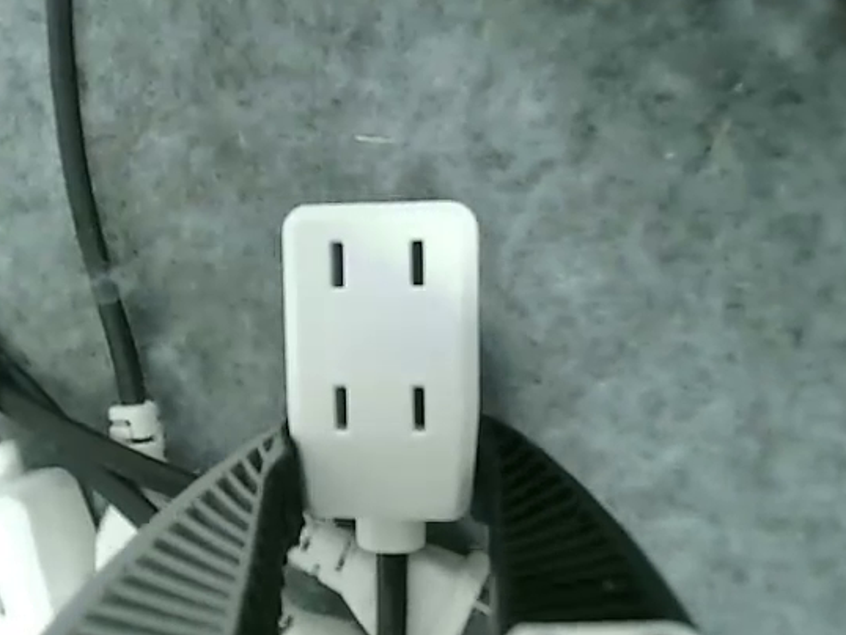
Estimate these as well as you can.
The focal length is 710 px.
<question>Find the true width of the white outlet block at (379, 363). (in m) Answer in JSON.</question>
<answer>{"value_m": 0.030}</answer>
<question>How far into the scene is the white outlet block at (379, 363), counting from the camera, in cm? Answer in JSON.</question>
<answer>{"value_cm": 10.7}</answer>
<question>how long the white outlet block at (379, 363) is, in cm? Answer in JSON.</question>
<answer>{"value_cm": 4.9}</answer>
